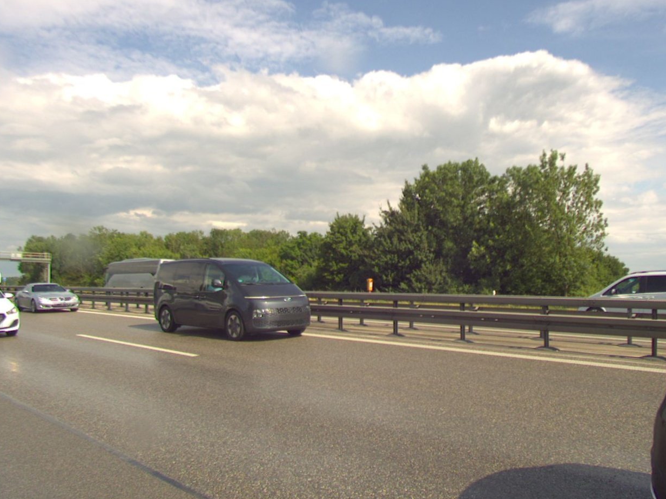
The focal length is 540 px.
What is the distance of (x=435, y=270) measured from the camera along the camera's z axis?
138 ft

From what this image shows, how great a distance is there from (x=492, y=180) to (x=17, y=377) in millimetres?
40170

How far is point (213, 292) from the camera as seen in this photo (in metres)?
13.2

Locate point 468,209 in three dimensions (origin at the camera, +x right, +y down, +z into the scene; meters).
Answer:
(10.65, -3.09, 41.73)

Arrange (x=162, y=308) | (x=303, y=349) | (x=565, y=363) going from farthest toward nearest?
(x=162, y=308) > (x=303, y=349) > (x=565, y=363)

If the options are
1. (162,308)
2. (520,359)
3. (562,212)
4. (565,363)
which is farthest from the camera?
(562,212)

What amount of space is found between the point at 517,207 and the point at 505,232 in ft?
21.6

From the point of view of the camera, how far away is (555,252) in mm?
36344

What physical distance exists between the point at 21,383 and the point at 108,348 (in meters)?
3.91

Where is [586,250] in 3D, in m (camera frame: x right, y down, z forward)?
(18.89, 0.03, 38.82)

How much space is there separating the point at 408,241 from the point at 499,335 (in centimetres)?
2972

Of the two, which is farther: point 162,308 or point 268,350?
point 162,308

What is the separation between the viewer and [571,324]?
9.86 meters

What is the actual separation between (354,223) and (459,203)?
1027cm

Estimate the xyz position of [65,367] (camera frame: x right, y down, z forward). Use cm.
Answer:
(-456, 197, 954)

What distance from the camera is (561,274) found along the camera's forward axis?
35.1 metres

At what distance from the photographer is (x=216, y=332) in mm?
13093

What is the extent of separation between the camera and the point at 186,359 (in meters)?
10.1

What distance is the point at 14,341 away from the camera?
1356cm

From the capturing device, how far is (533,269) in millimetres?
38279

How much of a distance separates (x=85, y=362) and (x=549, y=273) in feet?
115

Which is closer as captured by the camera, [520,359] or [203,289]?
[520,359]
